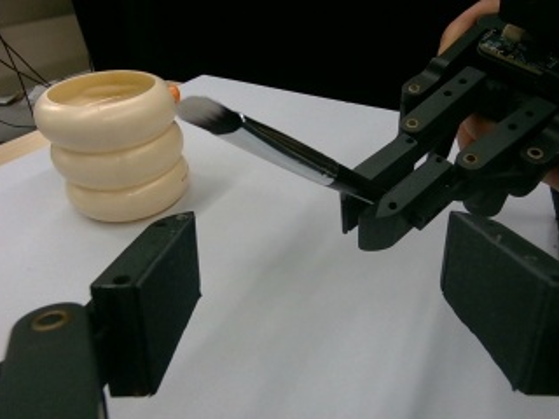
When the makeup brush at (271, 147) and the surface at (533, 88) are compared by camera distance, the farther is the surface at (533, 88).
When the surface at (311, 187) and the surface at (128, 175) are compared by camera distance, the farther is the surface at (311, 187).
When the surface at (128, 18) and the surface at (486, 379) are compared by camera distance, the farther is the surface at (128, 18).
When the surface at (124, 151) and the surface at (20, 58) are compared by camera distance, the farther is the surface at (20, 58).
